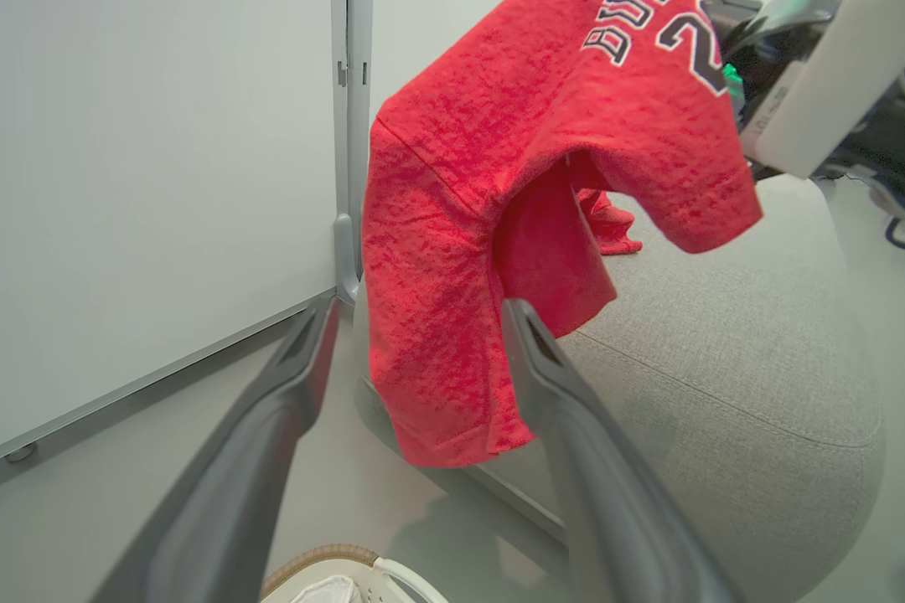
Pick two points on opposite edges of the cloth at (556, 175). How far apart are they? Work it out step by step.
Real span ≈ 19.7 cm
Opposite edges: (370, 356), (709, 27)
Span in the image = √((709 - 370)² + (356 - 27)²) = 472 px
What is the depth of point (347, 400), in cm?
70.4
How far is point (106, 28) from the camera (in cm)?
41.8
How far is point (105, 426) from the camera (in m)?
0.619
